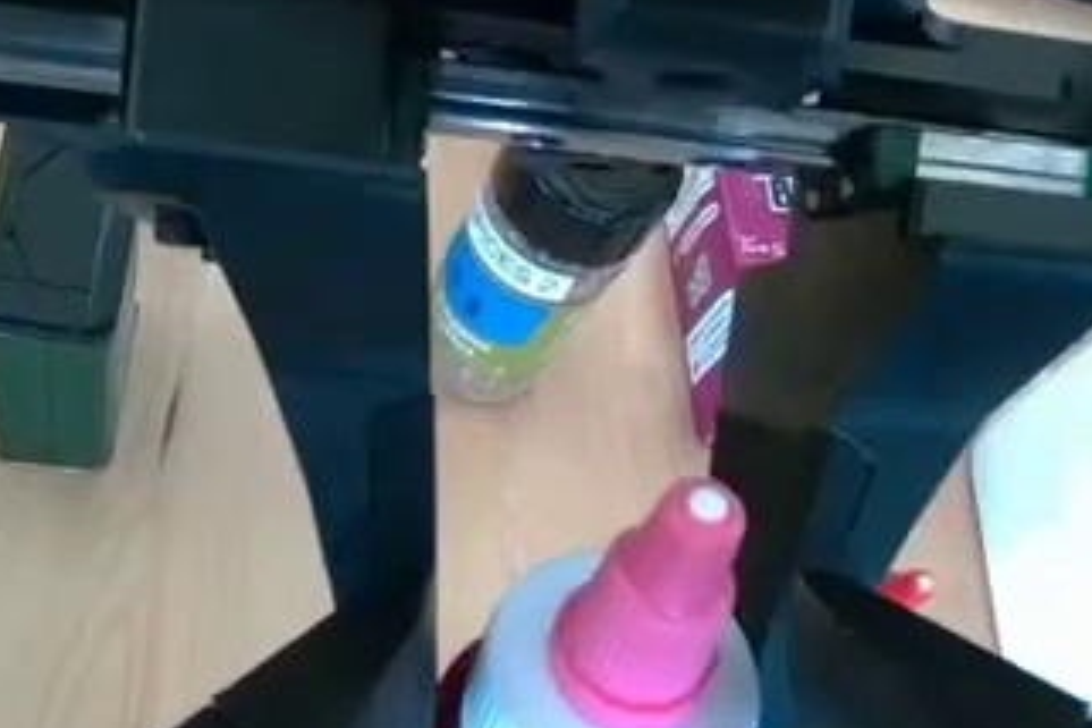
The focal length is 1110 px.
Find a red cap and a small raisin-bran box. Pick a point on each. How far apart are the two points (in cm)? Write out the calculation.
Red cap: pixel (644, 617), depth ≈ 9.3 cm
Small raisin-bran box: pixel (726, 219), depth ≈ 36.4 cm
Offset in the image plane ≈ 10.2 cm
Depth offset = 36.4 − 9.3 = 27.1 cm
Total distance = √(offset in the image plane² + depth offset²) = √(10.2² + 27.1²) = 29.0 cm
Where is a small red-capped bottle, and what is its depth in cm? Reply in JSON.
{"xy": [600, 702], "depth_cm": 9.7}
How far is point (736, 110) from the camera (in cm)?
11.3
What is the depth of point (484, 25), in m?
0.10
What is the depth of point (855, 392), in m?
0.11
